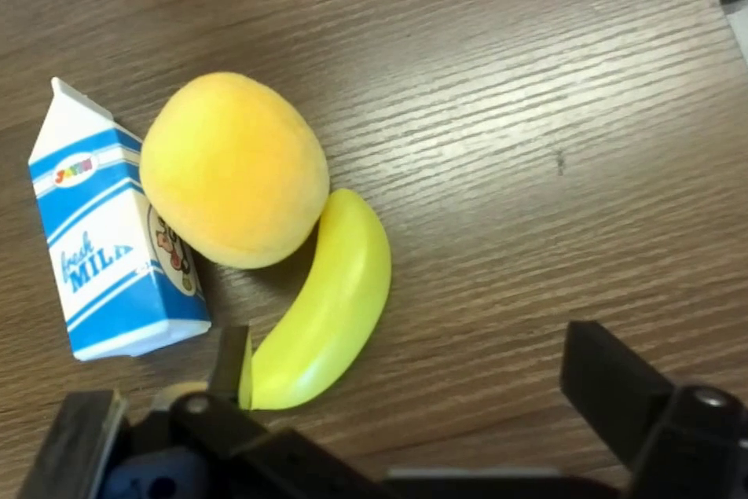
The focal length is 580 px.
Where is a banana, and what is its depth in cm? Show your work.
Location: (342, 303)
Opposite edges: (281, 409), (375, 214)
Span in the image = sqrt((375 - 281)^2 + (409 - 214)^2) = 216 px
Real span ≈ 8.1 cm
Distance from the camera = focal length * real span / span in the image = 580 * 8.1 / 216 = 21.8 cm
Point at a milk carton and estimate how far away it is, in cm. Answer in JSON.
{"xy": [113, 247], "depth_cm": 20.3}
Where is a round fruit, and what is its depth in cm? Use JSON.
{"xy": [235, 169], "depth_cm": 18.0}
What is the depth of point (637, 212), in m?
0.211
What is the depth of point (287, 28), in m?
0.247
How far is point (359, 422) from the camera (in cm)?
22.3
